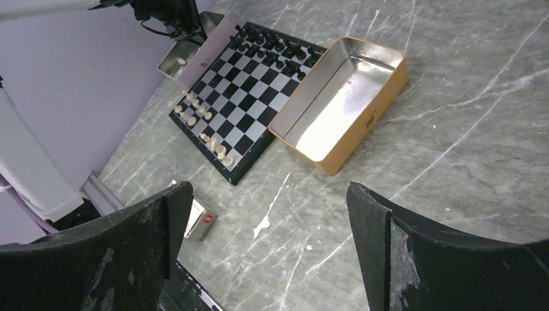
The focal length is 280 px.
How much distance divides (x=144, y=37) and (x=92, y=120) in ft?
0.795

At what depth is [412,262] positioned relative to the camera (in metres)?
0.077

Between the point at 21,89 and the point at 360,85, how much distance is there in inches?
26.15

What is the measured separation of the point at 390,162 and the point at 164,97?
575 millimetres

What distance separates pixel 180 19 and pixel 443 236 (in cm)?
64.1

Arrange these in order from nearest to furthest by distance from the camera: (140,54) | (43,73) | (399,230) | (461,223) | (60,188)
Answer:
(399,230), (461,223), (60,188), (43,73), (140,54)

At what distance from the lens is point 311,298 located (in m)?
0.342

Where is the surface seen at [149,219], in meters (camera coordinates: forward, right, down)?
(0.102, -0.048, 0.024)

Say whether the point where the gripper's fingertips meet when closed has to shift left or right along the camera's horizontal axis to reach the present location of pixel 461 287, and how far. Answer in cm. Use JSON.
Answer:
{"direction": "right", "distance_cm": 4.3}

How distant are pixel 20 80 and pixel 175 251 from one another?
2.206 ft

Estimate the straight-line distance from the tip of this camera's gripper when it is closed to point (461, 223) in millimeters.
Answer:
259

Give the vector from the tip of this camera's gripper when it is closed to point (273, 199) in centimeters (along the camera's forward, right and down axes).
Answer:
(27.8, -0.3, 5.0)

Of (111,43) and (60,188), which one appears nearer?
(60,188)

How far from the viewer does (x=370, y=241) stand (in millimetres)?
111

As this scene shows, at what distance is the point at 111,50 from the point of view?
25.87 inches

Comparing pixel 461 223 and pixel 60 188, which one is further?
pixel 60 188

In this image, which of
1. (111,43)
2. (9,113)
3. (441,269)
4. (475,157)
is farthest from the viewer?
(111,43)

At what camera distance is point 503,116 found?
32.5cm

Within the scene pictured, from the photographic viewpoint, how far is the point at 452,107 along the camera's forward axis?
1.173ft

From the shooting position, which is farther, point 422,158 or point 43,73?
point 43,73

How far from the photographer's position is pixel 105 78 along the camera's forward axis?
668 mm

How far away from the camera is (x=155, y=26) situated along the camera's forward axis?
69.6 centimetres

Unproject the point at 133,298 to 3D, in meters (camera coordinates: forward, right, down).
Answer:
(0.091, -0.048, 0.047)

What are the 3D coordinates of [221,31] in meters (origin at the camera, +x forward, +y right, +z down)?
(0.628, -0.130, -0.275)

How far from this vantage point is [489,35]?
1.228 ft

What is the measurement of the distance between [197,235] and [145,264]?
1.217ft

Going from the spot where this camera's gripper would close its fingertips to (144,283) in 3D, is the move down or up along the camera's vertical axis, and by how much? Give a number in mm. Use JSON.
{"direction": "down", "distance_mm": 27}
